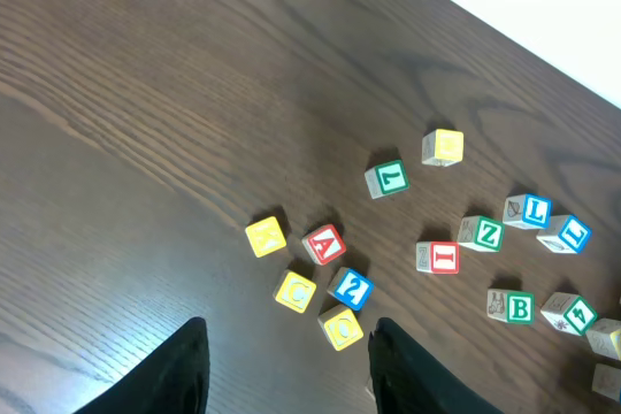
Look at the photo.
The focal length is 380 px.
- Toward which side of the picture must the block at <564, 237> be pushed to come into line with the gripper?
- Left.
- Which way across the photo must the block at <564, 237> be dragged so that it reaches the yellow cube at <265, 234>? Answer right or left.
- Left.
